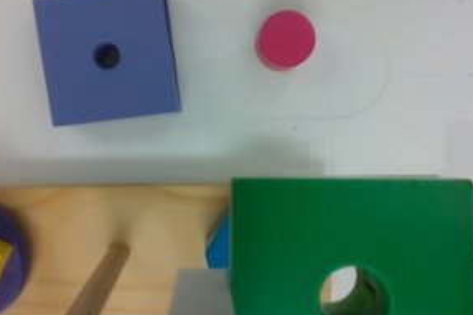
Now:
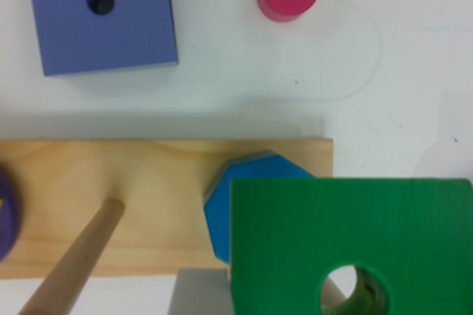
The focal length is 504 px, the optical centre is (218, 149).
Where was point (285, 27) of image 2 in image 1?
[284, 74]
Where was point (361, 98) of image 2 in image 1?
[359, 141]
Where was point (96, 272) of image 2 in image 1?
[104, 314]
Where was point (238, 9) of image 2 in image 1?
[238, 58]
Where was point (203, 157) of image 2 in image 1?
[205, 201]
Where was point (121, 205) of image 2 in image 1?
[126, 249]
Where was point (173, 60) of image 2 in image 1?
[176, 108]
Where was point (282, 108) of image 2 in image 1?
[282, 152]
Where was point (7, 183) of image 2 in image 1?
[18, 229]
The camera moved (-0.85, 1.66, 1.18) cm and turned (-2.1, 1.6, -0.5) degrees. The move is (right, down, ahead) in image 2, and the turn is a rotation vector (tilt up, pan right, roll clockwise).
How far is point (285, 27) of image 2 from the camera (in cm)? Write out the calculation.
Match in image 1: (284, 74)
Lens distortion: small
Without the rotation = (284, 74) rotated by (2.1, -1.6, 0.5) degrees = (271, 56)
Disparity in y = 56 - 27 = 29 px
Pixels from centre = 56 - 149 = -93 px
Depth = (focal length × move down - pixels from centre × move ahead) / disparity = (504 × 1.66 - (-93) × 1.18) / 29 = (836.64 - (-109.74)) / 29 = 946.38 / 29 = 32.6 cm
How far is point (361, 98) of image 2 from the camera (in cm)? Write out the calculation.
Match in image 1: (359, 141)
Lens distortion: small
Without the rotation = (359, 141) rotated by (2.1, -1.6, 0.5) degrees = (344, 124)
Disparity in y = 124 - 98 = 26 px
Pixels from centre = 124 - 149 = -25 px
Depth = (focal length × move down - pixels from centre × move ahead) / disparity = (504 × 1.66 - (-25) × 1.18) / 26 = (836.64 - (-29.5)) / 26 = 866.14 / 26 = 33.3 cm
